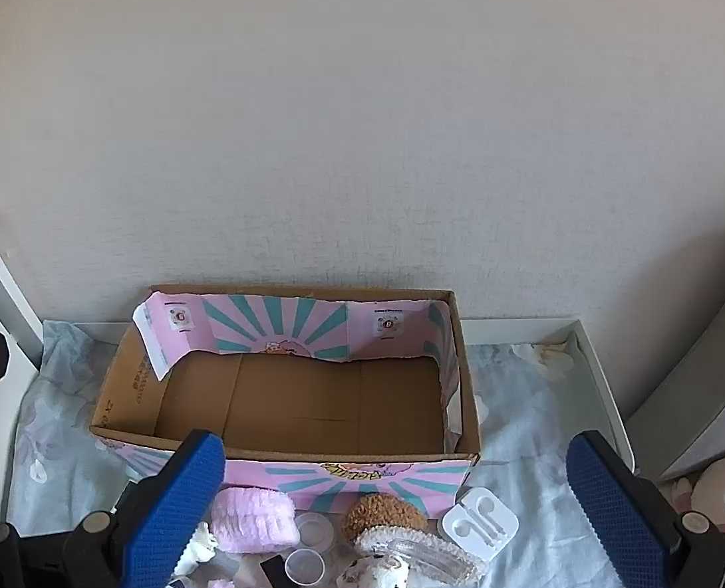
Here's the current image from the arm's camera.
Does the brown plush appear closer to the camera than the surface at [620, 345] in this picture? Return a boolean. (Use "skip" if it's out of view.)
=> True
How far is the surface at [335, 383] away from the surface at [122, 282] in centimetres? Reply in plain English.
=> In the real scene, the surface at [335, 383] and the surface at [122, 282] are separated by 25.9 centimeters, point to point.
